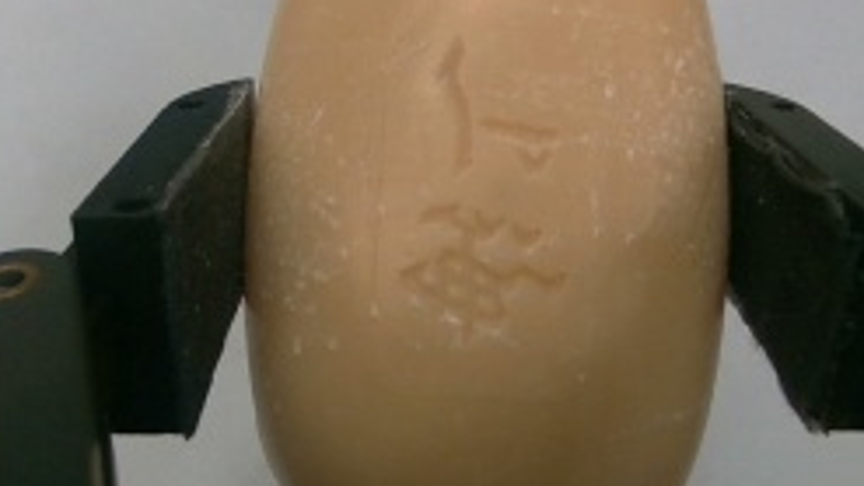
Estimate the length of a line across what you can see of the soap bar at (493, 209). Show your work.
Physical span ≈ 5.8 cm
Endpoints: (249, 201), (725, 217)
Apparent span = √((725 − 249)² + (217 − 201)²) = 476 px
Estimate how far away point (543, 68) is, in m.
0.086
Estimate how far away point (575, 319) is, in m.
0.080
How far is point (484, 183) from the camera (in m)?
0.082
